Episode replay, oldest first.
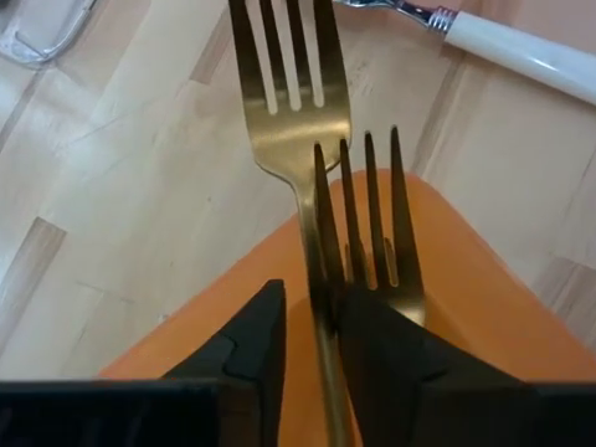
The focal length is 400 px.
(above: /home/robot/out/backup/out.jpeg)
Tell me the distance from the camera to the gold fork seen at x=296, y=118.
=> Around 4.1 inches
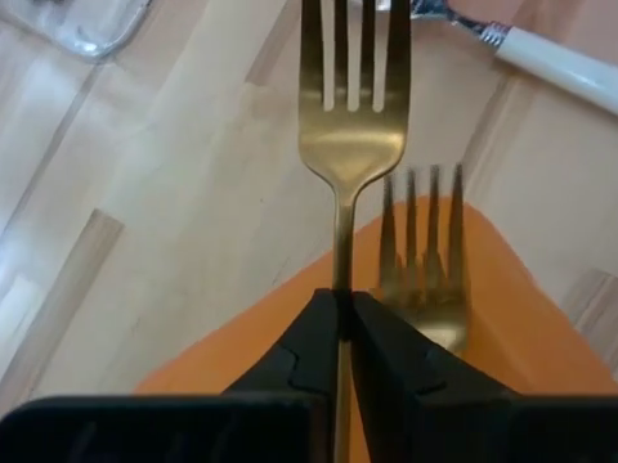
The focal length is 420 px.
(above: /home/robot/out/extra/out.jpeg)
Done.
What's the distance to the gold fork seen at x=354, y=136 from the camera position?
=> Around 4.0 inches
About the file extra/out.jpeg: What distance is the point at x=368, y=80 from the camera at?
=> Around 4.0 inches
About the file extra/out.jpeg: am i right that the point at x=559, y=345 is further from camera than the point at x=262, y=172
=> No
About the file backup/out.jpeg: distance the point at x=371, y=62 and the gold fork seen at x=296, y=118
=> Around 3.8 inches
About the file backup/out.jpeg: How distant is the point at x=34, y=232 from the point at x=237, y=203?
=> Around 4.3 inches
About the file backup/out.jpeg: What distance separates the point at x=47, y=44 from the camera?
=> Around 8.7 inches
